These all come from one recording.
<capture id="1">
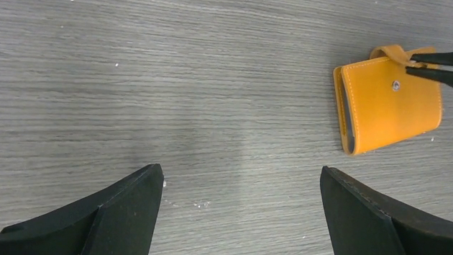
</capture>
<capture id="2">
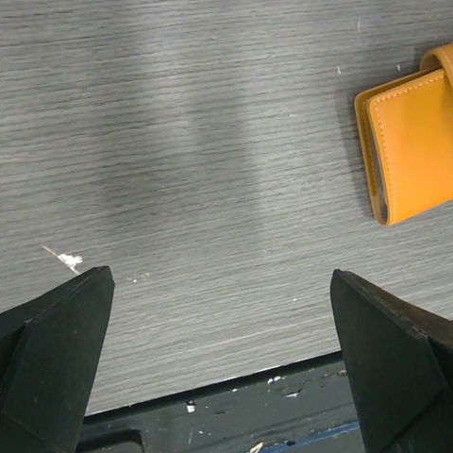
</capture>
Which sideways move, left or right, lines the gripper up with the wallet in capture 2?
Right

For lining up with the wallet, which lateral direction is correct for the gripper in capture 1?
Right

